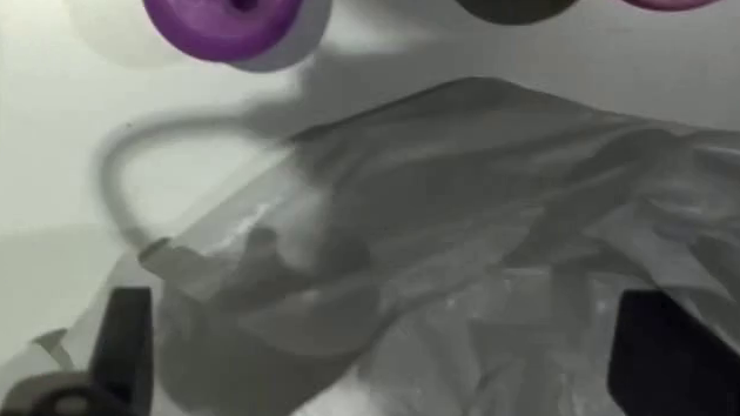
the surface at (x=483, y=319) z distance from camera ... 31.8 centimetres.
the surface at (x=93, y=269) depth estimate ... 29.5 centimetres.
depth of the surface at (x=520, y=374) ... 32.3 centimetres.
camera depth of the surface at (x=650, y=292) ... 16.0 centimetres.
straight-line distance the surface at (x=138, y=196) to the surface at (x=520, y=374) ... 15.1 centimetres.
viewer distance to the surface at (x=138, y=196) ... 29.1 centimetres.
